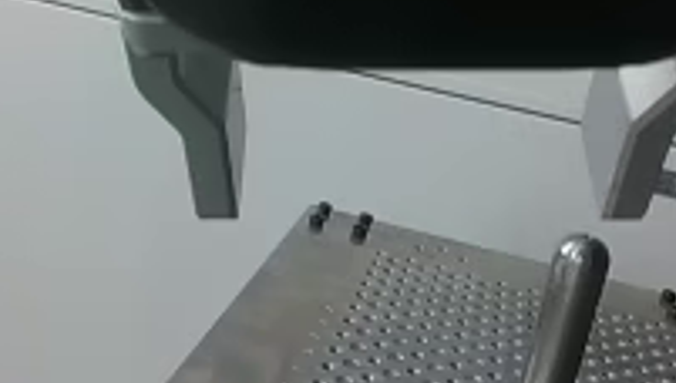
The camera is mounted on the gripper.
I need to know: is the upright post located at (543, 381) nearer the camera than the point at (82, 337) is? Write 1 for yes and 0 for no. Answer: 1
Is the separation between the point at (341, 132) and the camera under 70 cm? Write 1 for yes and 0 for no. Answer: 0
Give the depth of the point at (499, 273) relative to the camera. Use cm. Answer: 67.5
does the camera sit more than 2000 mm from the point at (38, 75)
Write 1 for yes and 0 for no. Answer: 0
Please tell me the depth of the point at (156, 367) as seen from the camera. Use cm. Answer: 131.3
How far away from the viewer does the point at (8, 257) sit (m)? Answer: 1.310
